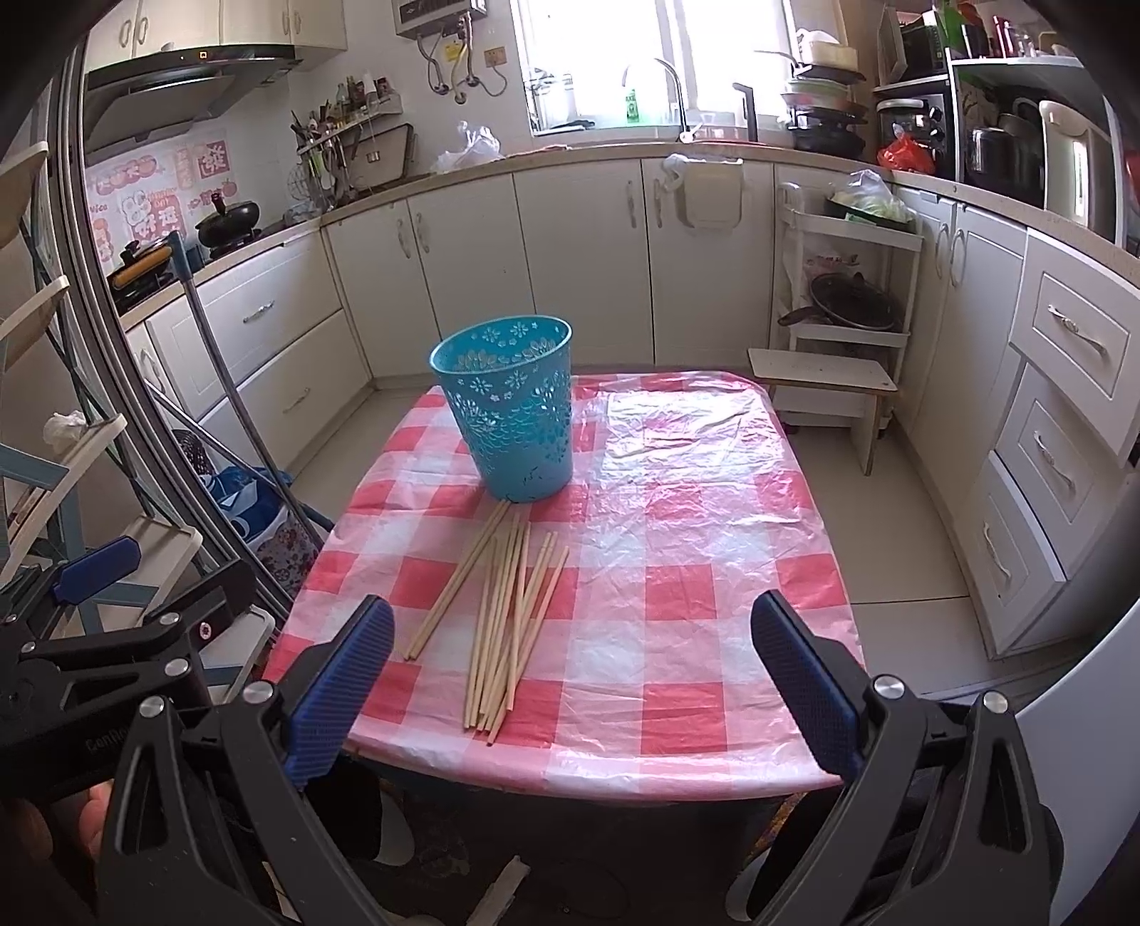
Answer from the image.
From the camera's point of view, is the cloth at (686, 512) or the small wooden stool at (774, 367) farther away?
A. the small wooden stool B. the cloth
A
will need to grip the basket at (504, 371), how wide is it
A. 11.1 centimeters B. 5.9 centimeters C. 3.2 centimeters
A
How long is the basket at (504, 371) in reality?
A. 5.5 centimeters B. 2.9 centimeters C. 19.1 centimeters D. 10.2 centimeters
C
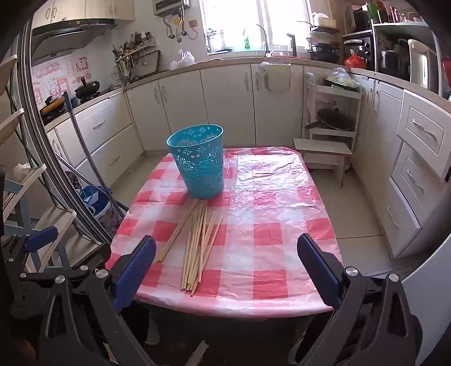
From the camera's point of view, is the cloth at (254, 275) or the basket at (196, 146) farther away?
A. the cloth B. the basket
B
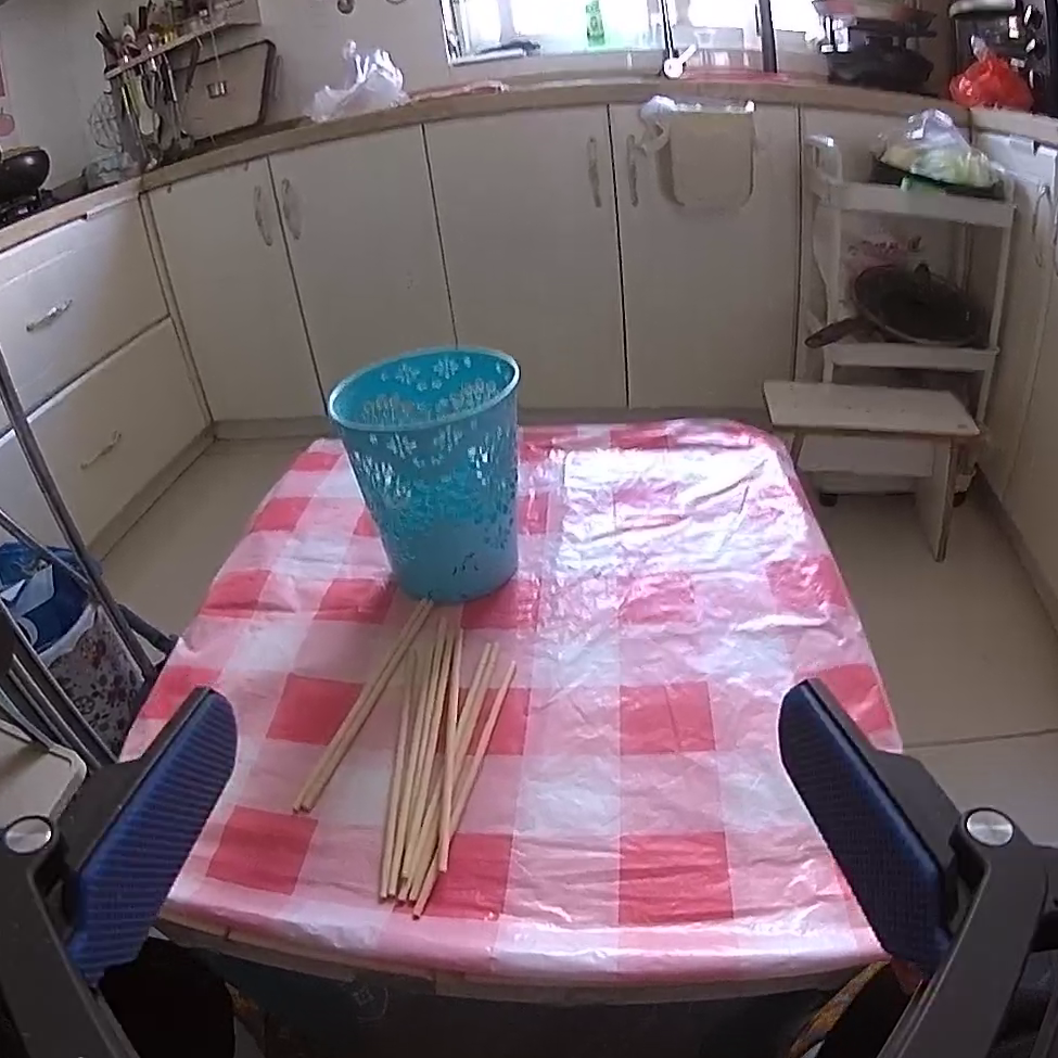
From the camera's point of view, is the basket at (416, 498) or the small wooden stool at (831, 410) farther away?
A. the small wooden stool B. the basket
A
